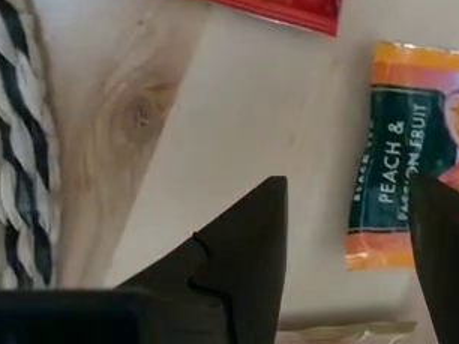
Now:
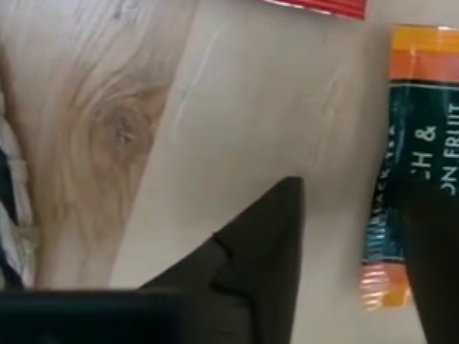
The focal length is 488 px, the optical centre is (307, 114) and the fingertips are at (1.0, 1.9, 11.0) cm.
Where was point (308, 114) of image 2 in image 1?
[289, 109]
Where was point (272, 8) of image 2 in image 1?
[265, 24]
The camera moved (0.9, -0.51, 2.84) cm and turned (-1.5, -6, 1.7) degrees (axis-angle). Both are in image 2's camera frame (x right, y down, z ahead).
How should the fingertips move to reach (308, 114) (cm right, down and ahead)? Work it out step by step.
Match in image 1: (289, 109)
Lens distortion: small
With the camera's turn undone = (289, 109) rotated by (1.5, 6, -1.7) degrees = (340, 96)
Disparity in x = 340 - 308 = 32 px
Pixels from centre = 340 - 307 = 33 px
Depth = (focal length * move right - pixels from centre * move ahead) / disparity = (488 * 0.9 - 33 * 2.84) / 32 = (439.2 - 93.72) / 32 = 345.48 / 32 = 10.8 cm
Right of the camera = (x - centre x) * depth / focal length = (308 - 307) * 10.8 / 488 = 0.0 cm
Down from the camera = (y - centre y) * depth / focal length = (114 - 114) * 10.8 / 488 = 0.0 cm
Offset = (right, down, depth) - fingertips = (0.0, 0.0, 10.8) - (1.0, 1.9, 11.0) = (-1.0, -1.9, -0.2) cm
Between the fingers? no
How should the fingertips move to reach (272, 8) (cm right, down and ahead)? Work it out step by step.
Match in image 1: (265, 24)
Lens distortion: small
With the camera's turn undone = (265, 24) rotated by (1.5, 6, -1.7) degrees = (313, 12)
Disparity in x = 313 - 272 = 41 px
Pixels from centre = 313 - 307 = 6 px
Depth = (focal length * move right - pixels from centre * move ahead) / disparity = (488 * 0.9 - 6 * 2.84) / 41 = (439.2 - 17.04) / 41 = 422.16 / 41 = 10.3 cm
Right of the camera = (x - centre x) * depth / focal length = (272 - 307) * 10.3 / 488 = -0.7 cm
Down from the camera = (y - centre y) * depth / focal length = (8 - 114) * 10.3 / 488 = -2.2 cm
Offset = (right, down, depth) - fingertips = (-0.7, -2.2, 10.3) - (1.0, 1.9, 11.0) = (-1.7, -4.1, -0.7) cm
Between the fingers? no
